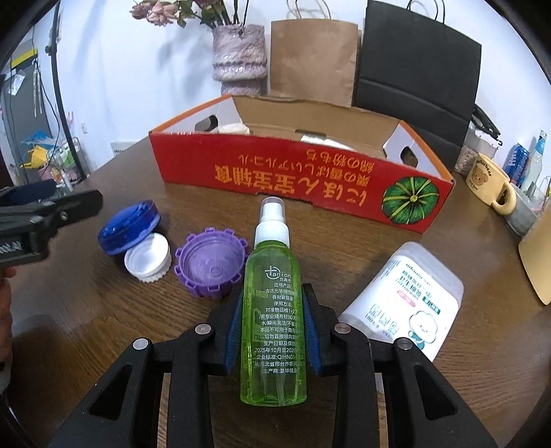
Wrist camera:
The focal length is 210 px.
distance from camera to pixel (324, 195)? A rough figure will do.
20 centimeters

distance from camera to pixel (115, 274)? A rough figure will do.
15 centimeters

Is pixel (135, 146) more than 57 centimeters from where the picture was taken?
No

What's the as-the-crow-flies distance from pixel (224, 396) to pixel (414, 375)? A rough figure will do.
10 centimeters

